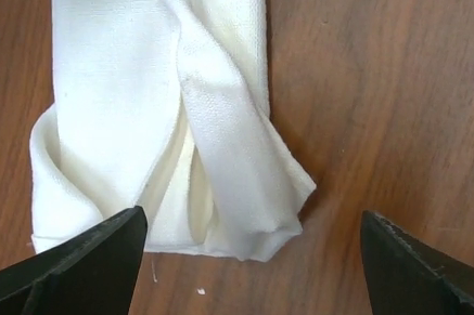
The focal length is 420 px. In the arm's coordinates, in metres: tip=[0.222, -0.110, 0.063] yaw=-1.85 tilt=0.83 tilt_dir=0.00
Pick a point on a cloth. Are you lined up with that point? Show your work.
Cloth: pixel (155, 125)
Where the gripper would land if it went straight down: (252, 219)
Offset right in the image ≈ -0.062 m
Offset up in the image ≈ 0.033 m
Image right, in the arm's axes = (cos(yaw), sin(yaw)) = (cos(-1.85), sin(-1.85)) = (-0.276, -0.961)
Image up, in the arm's axes = (-sin(yaw), cos(yaw)) = (0.961, -0.276)
Move = offset right · image right + offset up · image up = -0.062 · (-0.276, -0.961) + 0.033 · (0.961, -0.276) = (0.049, 0.050) m
New position = tip + move = (0.222, -0.110) + (0.049, 0.050) = (0.271, -0.060) m
Distance to move = √(0.049² + 0.050²) = 0.070 m
Lined up (within 0.02 m)? 0.070 ≥ 0.02, so no
